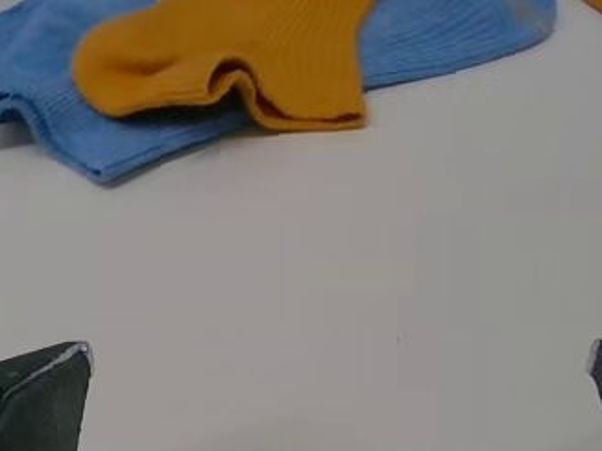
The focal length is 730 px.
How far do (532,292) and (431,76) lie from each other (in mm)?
113

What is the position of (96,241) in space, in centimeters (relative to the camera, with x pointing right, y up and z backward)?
(-5.4, -0.4, -19.1)

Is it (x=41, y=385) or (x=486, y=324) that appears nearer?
(x=41, y=385)

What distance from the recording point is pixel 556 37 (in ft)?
0.935

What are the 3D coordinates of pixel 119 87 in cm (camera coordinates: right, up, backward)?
(-5.7, 4.2, -23.1)

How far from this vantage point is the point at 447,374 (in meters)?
0.150

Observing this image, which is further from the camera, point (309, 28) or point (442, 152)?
point (309, 28)

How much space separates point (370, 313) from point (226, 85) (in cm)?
8.2

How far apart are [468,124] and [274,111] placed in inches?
2.39

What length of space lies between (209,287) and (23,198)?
70mm

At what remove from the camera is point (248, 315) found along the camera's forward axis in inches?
6.55

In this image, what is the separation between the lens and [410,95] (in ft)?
0.822

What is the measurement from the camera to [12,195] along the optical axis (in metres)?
0.210

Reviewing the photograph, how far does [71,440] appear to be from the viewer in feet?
0.304

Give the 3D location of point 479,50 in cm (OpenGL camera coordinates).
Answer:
(6.3, 6.2, -26.9)

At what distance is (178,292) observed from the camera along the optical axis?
0.571 ft

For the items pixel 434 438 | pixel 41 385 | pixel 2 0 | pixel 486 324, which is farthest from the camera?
pixel 2 0

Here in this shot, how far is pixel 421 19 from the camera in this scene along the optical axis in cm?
28.3

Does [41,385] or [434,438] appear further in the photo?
[434,438]

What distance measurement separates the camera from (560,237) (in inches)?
7.34

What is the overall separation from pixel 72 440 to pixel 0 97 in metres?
0.155

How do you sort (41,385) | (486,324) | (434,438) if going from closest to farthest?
(41,385) → (434,438) → (486,324)

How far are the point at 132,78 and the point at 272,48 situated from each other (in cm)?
5.2
